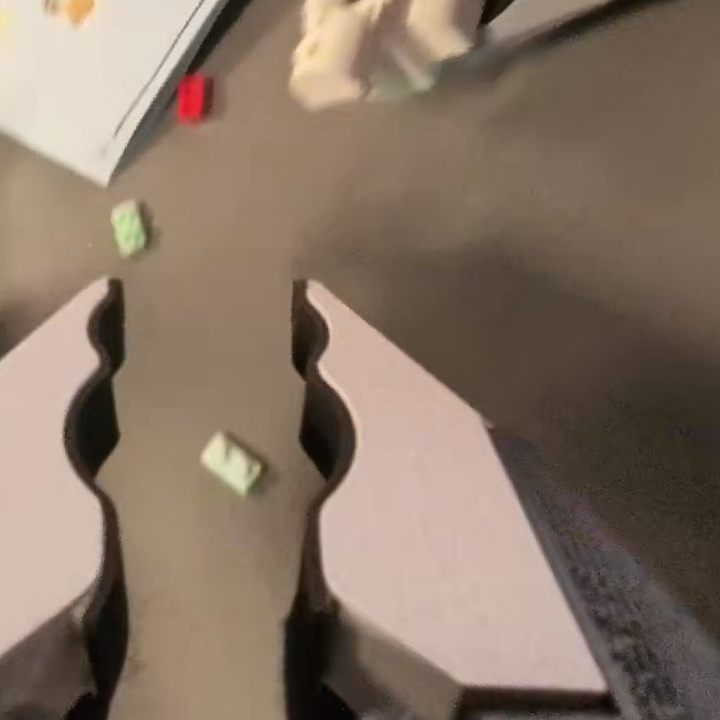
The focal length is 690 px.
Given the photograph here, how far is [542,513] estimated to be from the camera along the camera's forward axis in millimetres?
88

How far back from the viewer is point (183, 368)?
0.644ft

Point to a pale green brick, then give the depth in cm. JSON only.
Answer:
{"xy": [232, 462], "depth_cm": 18.0}

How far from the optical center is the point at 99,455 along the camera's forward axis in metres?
0.099

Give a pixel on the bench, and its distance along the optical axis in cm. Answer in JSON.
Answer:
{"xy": [642, 246], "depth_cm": 19.2}

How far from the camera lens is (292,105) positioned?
0.226 m

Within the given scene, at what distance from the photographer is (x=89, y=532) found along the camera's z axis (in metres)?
0.073
